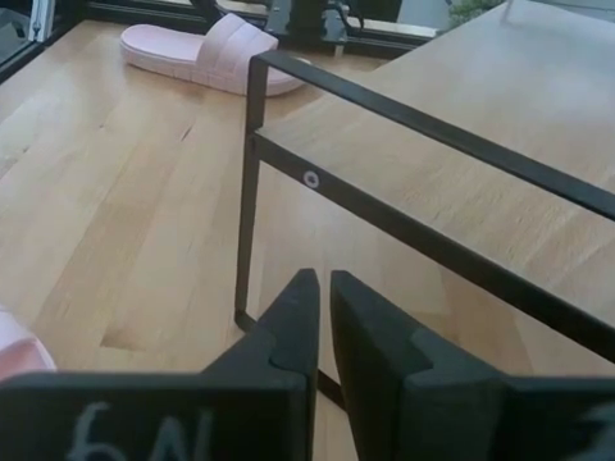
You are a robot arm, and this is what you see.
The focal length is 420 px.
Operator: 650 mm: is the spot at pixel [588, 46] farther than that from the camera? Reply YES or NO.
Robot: NO
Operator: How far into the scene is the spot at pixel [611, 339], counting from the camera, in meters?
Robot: about 0.131 m
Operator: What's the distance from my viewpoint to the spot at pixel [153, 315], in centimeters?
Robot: about 27.2 cm
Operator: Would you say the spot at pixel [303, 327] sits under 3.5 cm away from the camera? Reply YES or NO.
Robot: NO
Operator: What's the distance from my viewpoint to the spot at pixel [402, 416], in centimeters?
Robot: about 6.1 cm
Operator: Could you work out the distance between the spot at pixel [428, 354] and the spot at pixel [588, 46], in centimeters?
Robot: about 38.6 cm
